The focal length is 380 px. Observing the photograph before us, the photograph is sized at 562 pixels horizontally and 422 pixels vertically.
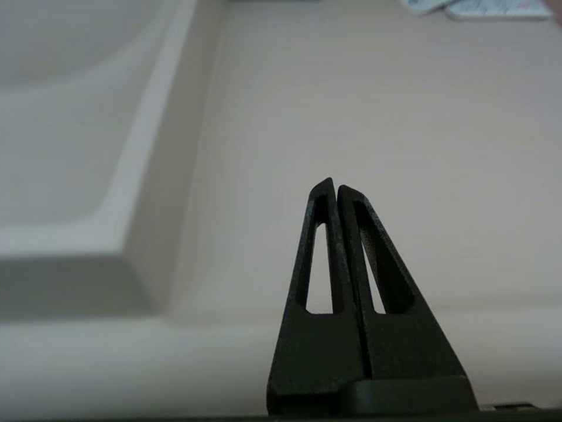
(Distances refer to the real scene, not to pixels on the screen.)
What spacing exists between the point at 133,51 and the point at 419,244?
0.357 metres

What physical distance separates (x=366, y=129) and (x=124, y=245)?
8.46 inches

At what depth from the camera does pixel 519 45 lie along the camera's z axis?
38.9 cm

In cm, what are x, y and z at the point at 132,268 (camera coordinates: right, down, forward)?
(-6.6, 2.5, 17.3)

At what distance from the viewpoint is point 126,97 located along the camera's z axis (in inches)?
15.17

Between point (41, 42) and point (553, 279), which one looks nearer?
point (553, 279)

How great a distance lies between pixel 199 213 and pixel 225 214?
1.7cm

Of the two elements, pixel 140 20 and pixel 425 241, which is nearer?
pixel 425 241

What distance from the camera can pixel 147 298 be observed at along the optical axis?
189mm

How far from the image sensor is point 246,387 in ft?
0.587

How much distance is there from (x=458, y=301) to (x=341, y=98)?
0.208 metres

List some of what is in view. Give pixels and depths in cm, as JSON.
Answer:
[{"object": "counter", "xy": [432, 146], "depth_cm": 29.1}]

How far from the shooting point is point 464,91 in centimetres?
33.7

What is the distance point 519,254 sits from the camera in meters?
0.223

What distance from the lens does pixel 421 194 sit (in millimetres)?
260

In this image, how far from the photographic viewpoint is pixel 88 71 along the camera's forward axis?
0.414 m

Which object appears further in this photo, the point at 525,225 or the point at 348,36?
the point at 348,36

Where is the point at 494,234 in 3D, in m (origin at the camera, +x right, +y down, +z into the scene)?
(0.140, 0.015, 0.234)
